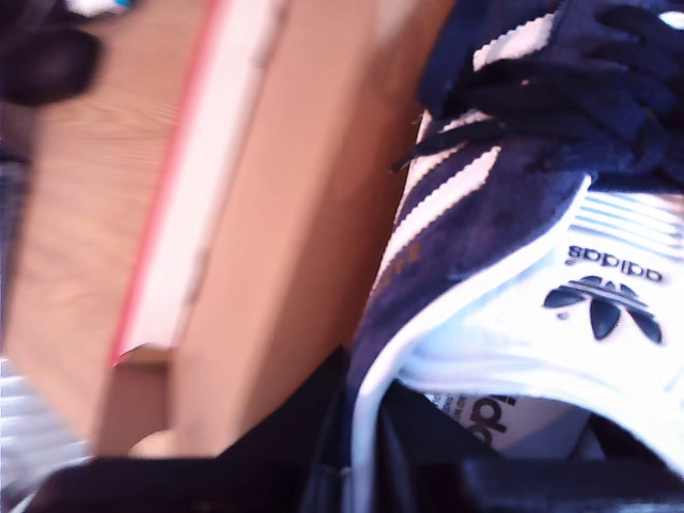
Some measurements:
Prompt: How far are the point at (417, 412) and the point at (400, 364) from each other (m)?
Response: 0.010 m

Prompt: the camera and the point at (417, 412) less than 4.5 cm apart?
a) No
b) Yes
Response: a) No

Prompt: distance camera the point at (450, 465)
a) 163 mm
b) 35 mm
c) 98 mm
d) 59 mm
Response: d) 59 mm

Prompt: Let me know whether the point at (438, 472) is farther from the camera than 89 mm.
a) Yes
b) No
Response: b) No

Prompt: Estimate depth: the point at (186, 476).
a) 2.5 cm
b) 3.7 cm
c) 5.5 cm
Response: c) 5.5 cm

